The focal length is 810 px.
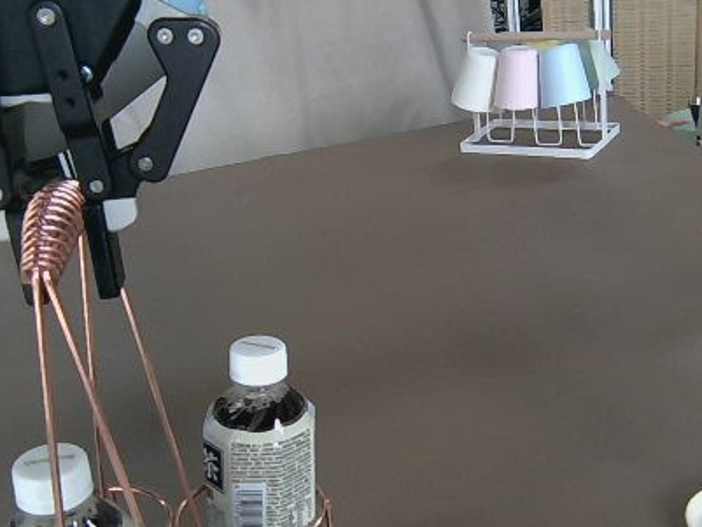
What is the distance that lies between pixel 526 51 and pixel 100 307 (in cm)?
71.4

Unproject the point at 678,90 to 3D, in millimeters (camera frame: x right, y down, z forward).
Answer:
(780, -413, 1921)

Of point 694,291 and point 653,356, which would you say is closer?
point 653,356

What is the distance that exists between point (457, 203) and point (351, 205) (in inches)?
6.52

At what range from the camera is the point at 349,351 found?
0.841 m

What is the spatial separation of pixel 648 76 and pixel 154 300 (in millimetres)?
1404

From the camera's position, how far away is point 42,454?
37.0 centimetres

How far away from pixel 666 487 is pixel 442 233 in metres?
0.538

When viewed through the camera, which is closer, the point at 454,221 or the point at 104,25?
the point at 104,25

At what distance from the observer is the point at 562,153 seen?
1249 millimetres

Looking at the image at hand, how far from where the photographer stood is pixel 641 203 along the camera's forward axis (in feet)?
3.423

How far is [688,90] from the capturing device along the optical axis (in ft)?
6.274

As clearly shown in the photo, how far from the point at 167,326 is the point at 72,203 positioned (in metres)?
0.692

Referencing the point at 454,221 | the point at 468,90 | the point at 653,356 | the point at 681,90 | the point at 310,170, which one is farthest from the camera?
the point at 681,90

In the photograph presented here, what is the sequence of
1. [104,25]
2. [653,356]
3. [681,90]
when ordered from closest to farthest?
[104,25] < [653,356] < [681,90]

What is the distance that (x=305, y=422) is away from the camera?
43.4 centimetres

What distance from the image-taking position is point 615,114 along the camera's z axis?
1391 mm

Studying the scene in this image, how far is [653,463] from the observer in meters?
0.608

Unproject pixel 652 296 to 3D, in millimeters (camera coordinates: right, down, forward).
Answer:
(314, 35, 831)

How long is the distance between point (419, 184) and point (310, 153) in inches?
12.33

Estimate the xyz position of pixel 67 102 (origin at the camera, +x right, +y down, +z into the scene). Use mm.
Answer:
(-95, -54, 280)

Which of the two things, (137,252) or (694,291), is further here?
(137,252)

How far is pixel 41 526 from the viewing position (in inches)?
13.86
